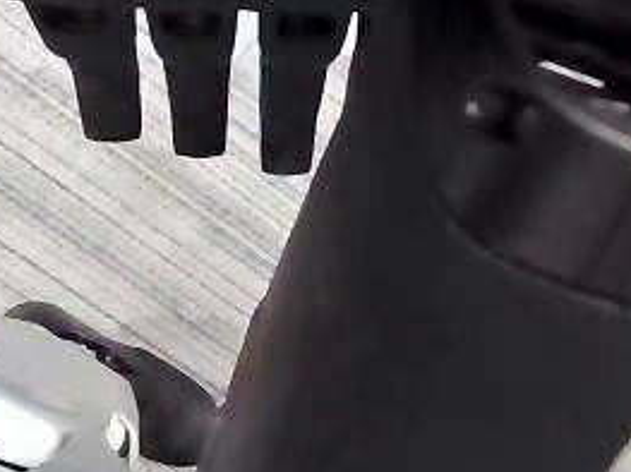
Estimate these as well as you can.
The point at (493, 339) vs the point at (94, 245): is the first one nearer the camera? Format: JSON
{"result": true}

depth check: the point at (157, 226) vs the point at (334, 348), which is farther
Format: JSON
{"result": "point at (157, 226)"}

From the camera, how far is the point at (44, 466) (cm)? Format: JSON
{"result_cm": 23.1}

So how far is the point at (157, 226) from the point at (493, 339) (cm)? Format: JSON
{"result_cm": 56.5}

